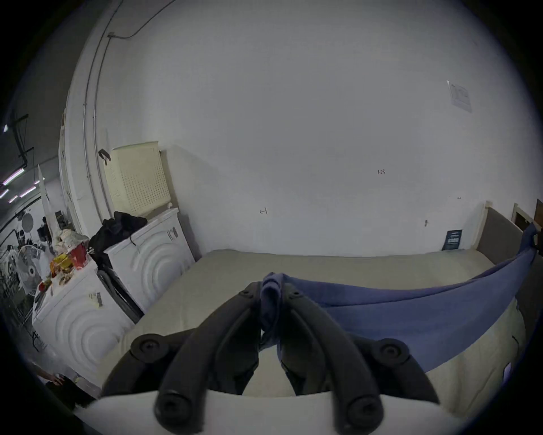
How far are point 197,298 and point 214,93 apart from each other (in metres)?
1.122

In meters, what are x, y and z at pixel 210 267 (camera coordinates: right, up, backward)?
(-0.375, -0.300, -0.906)

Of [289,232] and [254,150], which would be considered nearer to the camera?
[254,150]

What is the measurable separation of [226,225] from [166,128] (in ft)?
2.812

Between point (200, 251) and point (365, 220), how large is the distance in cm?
122.7

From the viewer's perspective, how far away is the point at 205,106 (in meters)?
0.761

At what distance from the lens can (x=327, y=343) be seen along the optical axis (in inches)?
1.98

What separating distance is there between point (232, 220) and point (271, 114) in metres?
0.671

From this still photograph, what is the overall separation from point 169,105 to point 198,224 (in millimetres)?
930

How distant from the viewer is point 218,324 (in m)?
0.062

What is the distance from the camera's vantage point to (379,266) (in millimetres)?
697

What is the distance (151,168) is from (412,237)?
1.686 meters

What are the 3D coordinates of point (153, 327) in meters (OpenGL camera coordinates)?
(-0.542, -0.497, -0.485)

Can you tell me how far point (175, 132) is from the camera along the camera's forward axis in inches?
34.71

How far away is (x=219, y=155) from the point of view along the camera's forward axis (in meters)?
0.868

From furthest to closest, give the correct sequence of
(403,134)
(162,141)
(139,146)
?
(162,141), (139,146), (403,134)

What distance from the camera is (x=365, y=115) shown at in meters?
0.570

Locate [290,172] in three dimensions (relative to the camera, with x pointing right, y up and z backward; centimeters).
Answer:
(9.2, 23.4, -79.5)

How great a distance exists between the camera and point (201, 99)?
0.746m

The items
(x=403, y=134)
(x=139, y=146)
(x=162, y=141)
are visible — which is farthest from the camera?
(x=162, y=141)

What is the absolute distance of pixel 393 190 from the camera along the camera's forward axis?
2.171ft

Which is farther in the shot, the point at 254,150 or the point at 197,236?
the point at 197,236
